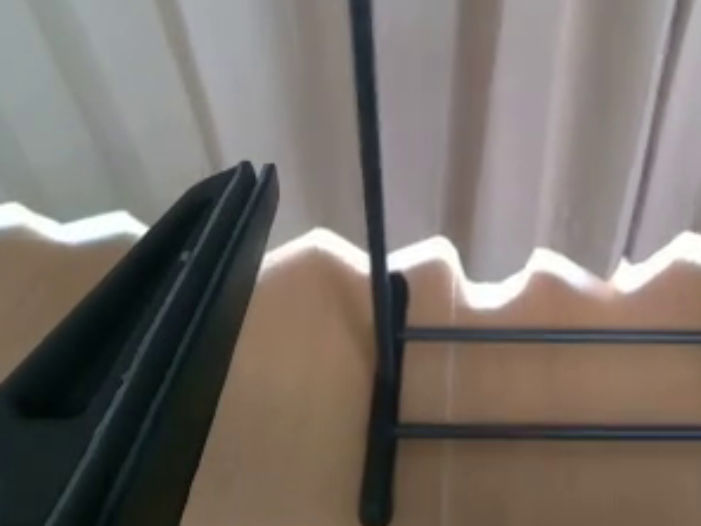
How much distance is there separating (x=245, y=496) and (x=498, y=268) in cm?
50.6

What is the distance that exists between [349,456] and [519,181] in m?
0.460

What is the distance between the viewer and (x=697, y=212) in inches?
47.33

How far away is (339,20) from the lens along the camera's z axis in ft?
3.261

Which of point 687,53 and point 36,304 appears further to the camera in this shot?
point 36,304

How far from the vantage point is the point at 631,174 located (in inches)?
41.75

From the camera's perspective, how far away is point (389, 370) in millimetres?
1109

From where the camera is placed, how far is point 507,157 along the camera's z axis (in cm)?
109.3

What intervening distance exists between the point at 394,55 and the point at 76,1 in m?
0.413

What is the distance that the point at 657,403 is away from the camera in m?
1.080

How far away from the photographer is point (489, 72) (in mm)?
982

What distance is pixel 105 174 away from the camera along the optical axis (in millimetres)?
1313

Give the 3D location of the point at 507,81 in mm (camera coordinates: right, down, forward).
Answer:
(206, -240, 998)

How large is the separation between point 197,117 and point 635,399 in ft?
2.458

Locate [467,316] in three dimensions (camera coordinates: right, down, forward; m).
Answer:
(0.186, 0.083, 1.225)

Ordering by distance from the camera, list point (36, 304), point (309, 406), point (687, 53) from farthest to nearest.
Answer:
1. point (36, 304)
2. point (309, 406)
3. point (687, 53)

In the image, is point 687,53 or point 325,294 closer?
point 687,53

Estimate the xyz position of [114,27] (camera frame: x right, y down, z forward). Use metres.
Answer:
(-0.306, -0.314, 1.084)

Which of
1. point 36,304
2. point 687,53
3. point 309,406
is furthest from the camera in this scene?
point 36,304

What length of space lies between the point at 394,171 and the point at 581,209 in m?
0.295

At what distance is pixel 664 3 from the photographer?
0.867 m

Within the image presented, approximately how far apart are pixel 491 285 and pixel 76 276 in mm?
686
